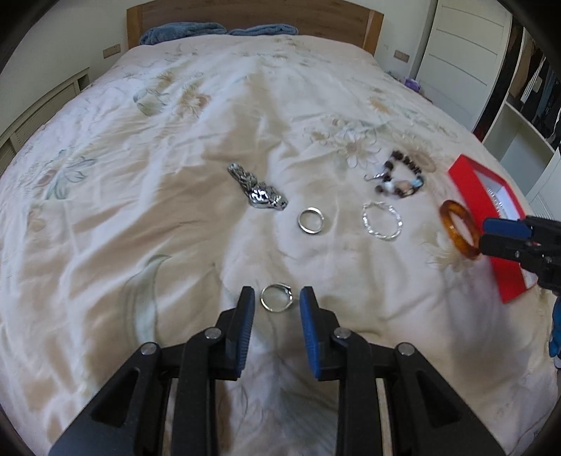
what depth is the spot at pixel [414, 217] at 178 mm.
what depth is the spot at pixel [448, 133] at 369 mm.
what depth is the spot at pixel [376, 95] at 405 mm.
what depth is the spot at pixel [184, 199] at 144 mm.
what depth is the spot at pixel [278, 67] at 438 mm.
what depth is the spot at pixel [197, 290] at 121 mm.
